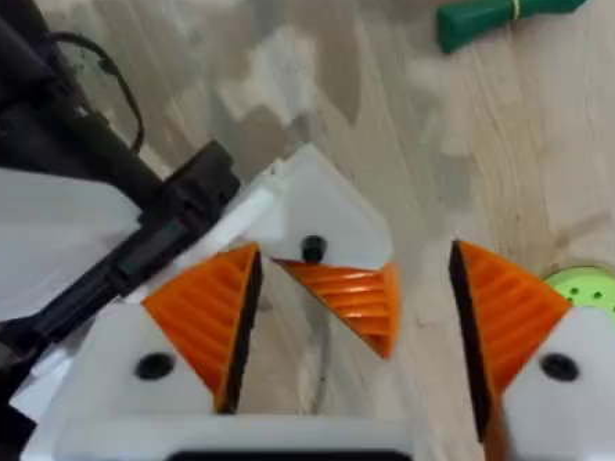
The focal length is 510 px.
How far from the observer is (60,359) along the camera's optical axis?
0.22 m

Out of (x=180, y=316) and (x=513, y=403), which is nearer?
(x=513, y=403)

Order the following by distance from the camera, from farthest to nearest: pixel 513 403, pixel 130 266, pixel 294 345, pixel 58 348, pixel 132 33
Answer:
1. pixel 294 345
2. pixel 132 33
3. pixel 58 348
4. pixel 130 266
5. pixel 513 403

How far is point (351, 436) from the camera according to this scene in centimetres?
9.6

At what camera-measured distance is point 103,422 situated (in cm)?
10.5

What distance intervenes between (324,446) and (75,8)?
13.44 inches

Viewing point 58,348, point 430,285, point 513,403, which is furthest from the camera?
point 430,285

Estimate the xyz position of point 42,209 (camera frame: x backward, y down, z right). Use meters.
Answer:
(-0.151, -0.006, -0.075)

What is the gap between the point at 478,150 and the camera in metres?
0.36

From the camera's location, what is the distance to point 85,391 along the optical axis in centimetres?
11.4

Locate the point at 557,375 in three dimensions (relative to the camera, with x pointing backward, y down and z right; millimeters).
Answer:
(-113, 34, 58)

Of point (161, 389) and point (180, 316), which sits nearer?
point (161, 389)

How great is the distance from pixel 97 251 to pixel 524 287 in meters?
0.14

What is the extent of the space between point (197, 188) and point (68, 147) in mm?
48

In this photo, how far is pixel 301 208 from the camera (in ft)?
0.63

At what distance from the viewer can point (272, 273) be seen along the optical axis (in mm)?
406

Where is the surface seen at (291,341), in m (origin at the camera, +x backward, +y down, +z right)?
(-0.431, 0.094, -0.013)

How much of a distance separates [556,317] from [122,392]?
0.11m

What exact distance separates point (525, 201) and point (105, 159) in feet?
0.97

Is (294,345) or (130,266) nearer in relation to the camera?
(130,266)

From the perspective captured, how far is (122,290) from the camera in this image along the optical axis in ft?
0.64

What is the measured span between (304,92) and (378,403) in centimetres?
27.9

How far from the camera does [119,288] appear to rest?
19.4cm
